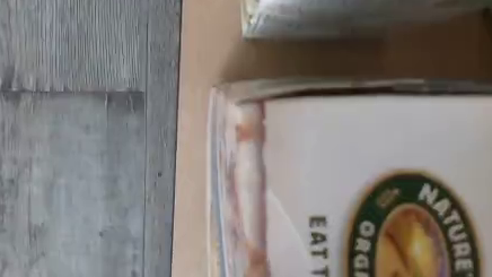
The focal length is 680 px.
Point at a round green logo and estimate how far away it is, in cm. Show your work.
Position in the image: (414, 261)
Edges: (349, 242), (475, 242)
Size in the image = 475 - 349 = 126 px
Actual size ~ 2.0 cm
Depth = focal length * actual size / size in the image = 680 * 2.0 / 126 = 10.8 cm
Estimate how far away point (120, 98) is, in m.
0.393
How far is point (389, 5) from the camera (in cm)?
15.7
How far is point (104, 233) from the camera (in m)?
0.389
